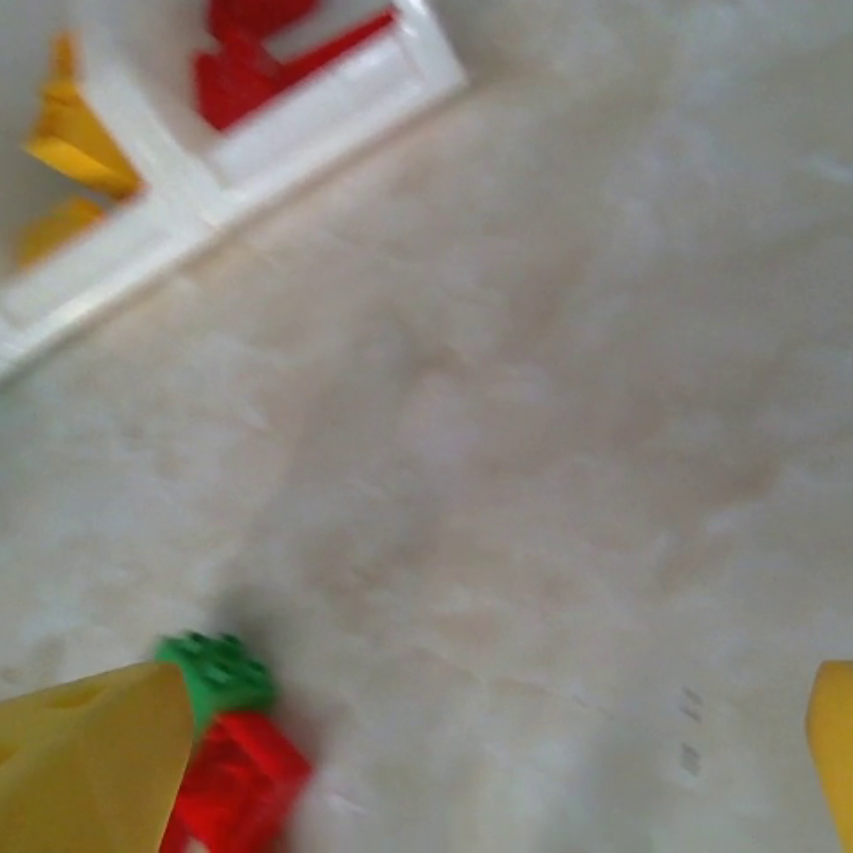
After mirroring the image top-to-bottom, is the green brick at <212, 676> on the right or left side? left
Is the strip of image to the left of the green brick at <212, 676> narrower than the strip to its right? yes
